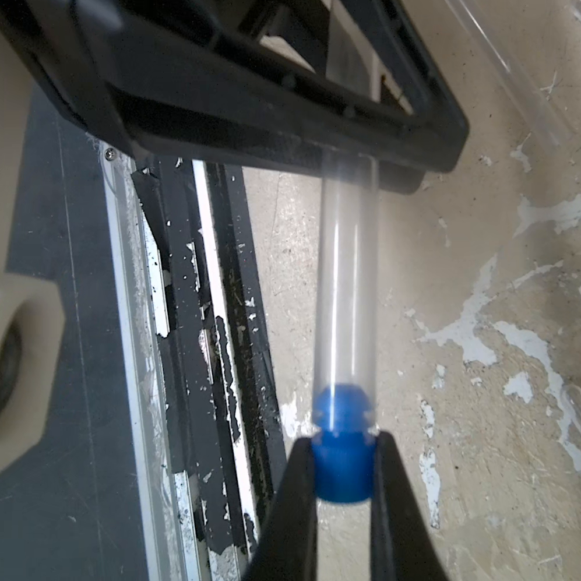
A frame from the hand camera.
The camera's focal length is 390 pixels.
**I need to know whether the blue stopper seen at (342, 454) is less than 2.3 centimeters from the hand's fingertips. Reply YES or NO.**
YES

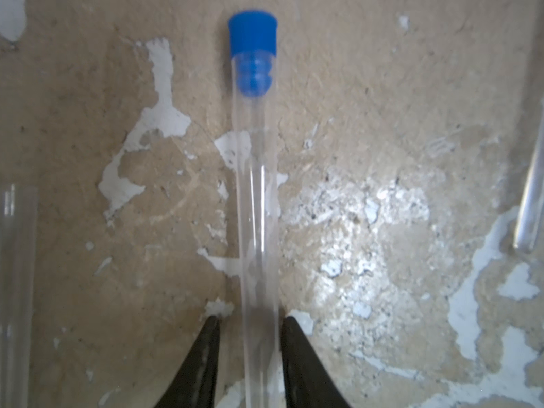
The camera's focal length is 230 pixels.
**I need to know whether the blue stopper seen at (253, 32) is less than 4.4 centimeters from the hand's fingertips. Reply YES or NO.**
NO

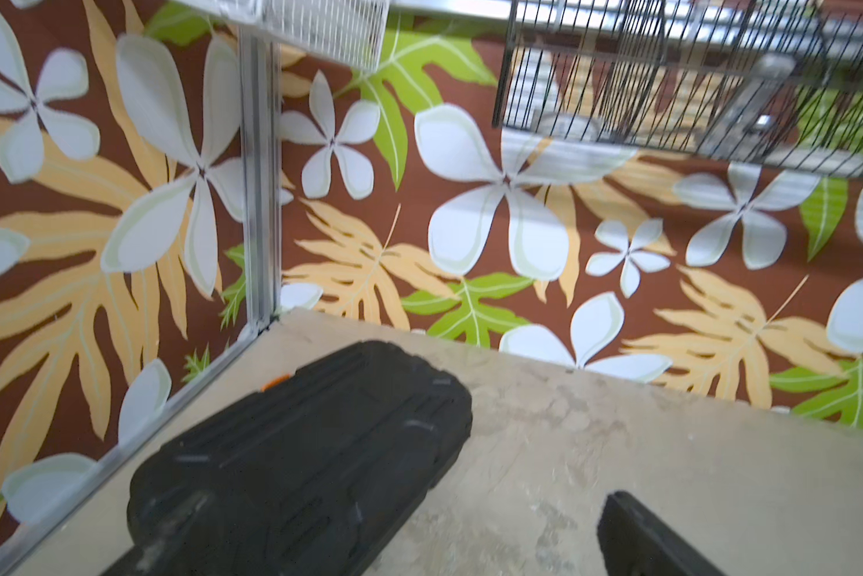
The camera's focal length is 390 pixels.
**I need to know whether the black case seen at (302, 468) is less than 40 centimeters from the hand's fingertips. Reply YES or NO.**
YES

